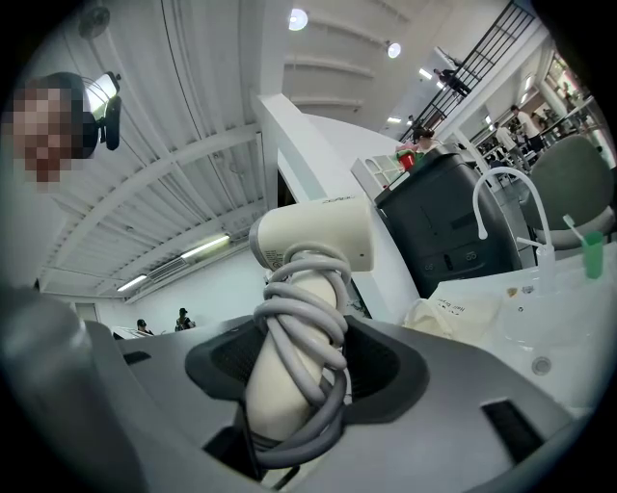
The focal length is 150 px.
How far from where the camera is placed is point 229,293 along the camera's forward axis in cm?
354.3

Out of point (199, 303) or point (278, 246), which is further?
point (199, 303)

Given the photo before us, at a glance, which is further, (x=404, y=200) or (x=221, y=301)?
(x=221, y=301)

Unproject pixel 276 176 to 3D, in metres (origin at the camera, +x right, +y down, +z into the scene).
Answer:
(-0.509, -1.127, 2.261)

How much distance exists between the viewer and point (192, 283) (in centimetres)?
337.1

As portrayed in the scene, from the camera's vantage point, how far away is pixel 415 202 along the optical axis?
0.606 metres

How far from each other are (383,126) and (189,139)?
6.376m

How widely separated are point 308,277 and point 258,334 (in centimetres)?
5.0

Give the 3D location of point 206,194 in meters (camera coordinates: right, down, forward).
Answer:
(-1.715, -0.848, 2.137)

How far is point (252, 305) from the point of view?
3.577m

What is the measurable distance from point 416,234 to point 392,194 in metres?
0.247

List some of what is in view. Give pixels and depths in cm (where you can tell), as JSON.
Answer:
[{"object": "bag", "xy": [450, 312]}, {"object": "dryer", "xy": [310, 242], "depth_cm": 10.5}]

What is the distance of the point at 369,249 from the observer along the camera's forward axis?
0.102m

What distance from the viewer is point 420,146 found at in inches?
19.88

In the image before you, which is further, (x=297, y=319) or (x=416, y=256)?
(x=416, y=256)

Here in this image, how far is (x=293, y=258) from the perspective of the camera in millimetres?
107

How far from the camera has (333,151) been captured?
856 mm

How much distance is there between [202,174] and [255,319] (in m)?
2.482
